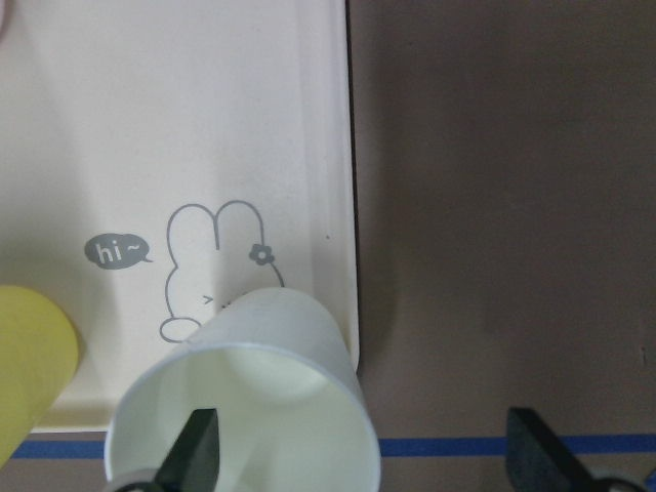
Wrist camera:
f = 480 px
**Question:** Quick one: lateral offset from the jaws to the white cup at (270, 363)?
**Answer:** Left 0.040 m

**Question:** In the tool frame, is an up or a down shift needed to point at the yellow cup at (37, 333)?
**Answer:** Up

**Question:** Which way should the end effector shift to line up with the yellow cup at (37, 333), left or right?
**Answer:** Left

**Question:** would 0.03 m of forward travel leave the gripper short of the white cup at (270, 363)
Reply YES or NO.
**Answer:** YES

